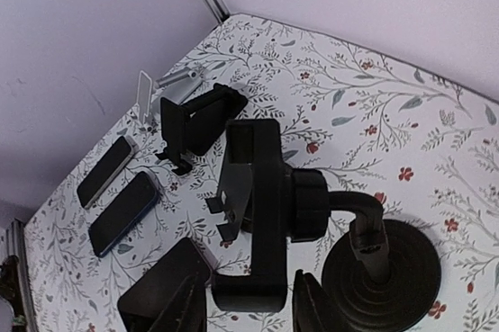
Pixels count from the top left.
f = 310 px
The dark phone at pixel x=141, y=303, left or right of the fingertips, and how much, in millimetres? left: 127
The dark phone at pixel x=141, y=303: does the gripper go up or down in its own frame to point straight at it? down
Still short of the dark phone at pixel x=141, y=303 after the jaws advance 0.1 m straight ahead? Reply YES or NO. YES
